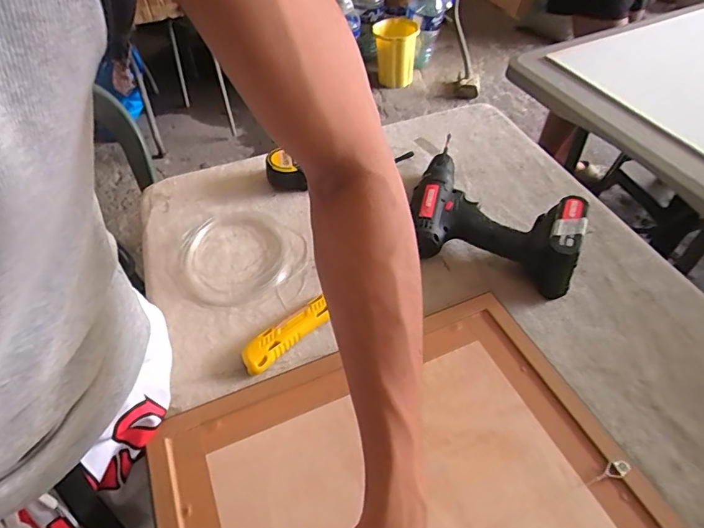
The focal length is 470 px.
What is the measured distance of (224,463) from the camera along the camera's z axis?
1.376 ft

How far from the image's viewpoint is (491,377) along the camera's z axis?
0.466m

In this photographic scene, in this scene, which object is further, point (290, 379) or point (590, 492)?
point (290, 379)

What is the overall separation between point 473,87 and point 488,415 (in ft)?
7.309

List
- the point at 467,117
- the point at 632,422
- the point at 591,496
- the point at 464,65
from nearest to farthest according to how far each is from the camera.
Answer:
the point at 591,496
the point at 632,422
the point at 467,117
the point at 464,65

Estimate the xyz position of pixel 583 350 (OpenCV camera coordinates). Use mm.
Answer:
(246, 92, 494)

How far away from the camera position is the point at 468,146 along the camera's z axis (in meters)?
0.761

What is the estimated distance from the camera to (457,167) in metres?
0.718

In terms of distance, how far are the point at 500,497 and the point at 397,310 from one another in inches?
8.24

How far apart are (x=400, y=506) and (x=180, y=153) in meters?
2.096

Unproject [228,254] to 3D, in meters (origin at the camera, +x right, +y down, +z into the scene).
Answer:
(-0.164, -0.013, 0.616)

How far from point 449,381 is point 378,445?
18.7 centimetres

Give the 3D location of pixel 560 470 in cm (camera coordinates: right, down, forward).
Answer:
(18.0, 17.8, 40.2)

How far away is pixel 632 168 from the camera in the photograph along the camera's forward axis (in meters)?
1.572

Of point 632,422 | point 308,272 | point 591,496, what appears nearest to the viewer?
point 591,496

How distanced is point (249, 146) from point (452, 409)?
1.958 meters

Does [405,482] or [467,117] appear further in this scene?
[467,117]

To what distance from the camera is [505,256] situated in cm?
56.4

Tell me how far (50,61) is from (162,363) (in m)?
0.336

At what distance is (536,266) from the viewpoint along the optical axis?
53.3cm

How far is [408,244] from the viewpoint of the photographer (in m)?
0.306

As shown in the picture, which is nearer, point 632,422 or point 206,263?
point 632,422

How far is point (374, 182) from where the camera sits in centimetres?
29.2
